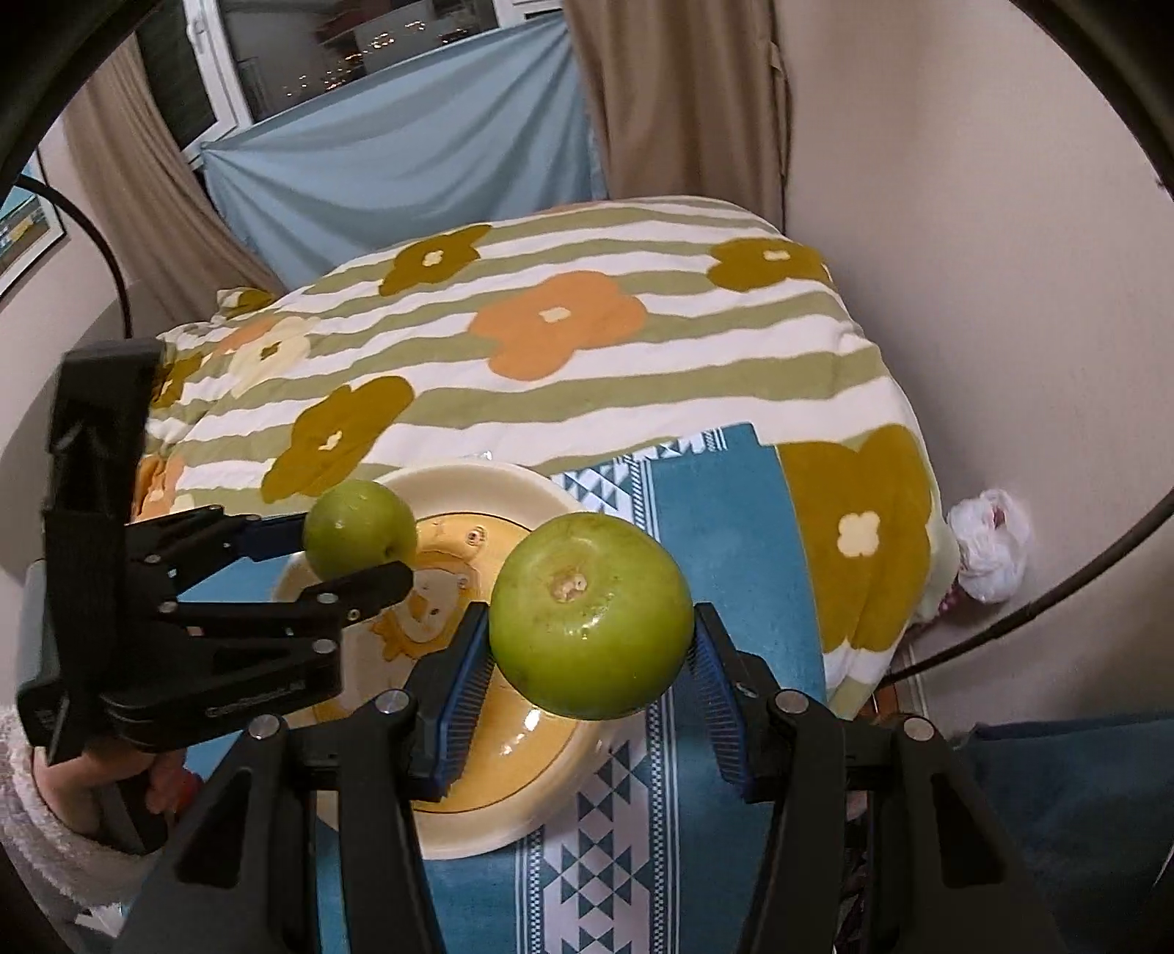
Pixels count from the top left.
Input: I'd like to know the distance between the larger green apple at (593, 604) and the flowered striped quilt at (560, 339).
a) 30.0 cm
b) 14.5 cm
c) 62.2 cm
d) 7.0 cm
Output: c)
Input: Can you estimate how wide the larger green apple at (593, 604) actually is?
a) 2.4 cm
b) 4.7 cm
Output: b)
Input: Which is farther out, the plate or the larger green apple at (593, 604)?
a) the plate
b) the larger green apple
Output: a)
